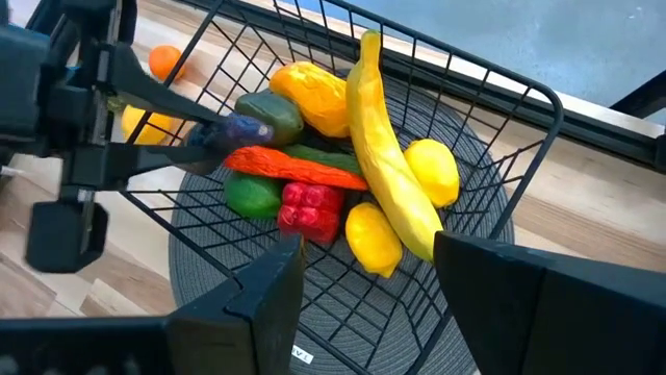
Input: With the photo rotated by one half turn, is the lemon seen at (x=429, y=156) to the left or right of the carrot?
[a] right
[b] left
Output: [b] left
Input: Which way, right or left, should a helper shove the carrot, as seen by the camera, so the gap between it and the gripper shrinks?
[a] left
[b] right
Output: [b] right
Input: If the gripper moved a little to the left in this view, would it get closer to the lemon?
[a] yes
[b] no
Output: [b] no
